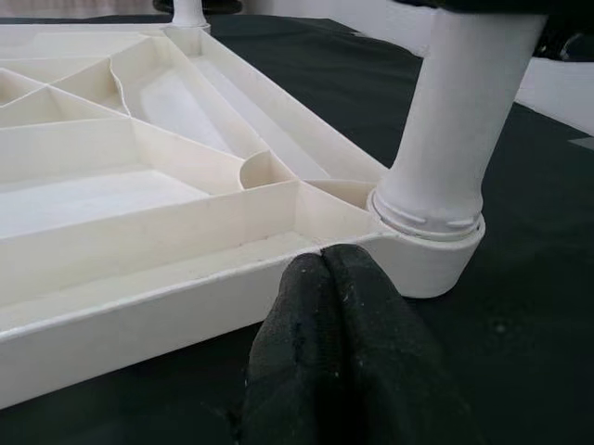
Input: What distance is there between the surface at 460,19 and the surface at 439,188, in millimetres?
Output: Approx. 68 mm.
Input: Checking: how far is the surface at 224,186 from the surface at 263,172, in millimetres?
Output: Approx. 28 mm.
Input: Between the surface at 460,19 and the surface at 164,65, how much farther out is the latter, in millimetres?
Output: Approx. 312 mm.
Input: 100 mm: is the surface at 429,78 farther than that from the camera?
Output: Yes.
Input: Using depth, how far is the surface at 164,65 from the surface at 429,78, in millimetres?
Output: Approx. 385 mm.
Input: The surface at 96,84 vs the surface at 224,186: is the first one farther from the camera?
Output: Yes.
